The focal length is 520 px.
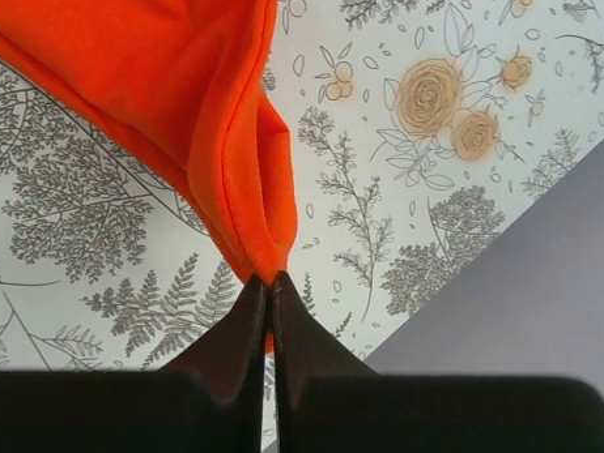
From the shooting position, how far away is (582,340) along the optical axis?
0.347m

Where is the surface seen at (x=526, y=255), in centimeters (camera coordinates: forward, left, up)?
(33.8, -14.4, -1.8)

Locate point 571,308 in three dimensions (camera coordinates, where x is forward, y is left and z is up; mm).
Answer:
(349, -178, -54)

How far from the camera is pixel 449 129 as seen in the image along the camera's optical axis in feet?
0.892

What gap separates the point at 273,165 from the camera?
218 mm

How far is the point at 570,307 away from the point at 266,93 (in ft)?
0.844

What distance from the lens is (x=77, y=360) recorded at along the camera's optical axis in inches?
9.30

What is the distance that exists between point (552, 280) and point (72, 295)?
292 mm

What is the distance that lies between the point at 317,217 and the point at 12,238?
13.8cm

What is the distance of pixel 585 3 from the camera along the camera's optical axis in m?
0.275

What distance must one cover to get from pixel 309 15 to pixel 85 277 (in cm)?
14.9

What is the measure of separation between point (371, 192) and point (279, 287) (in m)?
0.152

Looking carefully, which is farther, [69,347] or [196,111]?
[69,347]

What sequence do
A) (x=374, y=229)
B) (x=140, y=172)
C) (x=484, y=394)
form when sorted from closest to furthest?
1. (x=484, y=394)
2. (x=140, y=172)
3. (x=374, y=229)

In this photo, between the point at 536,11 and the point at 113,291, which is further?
the point at 536,11

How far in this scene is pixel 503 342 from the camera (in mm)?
359

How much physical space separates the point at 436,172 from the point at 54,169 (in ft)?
0.622

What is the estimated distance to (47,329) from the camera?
0.732 ft

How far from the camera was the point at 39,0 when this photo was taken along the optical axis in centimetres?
16.3

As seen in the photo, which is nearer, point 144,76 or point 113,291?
point 144,76

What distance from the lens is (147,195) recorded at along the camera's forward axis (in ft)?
0.712

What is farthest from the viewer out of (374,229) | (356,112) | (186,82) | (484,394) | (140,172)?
(374,229)

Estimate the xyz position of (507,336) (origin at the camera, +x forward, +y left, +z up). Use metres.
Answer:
(0.358, -0.140, -0.074)
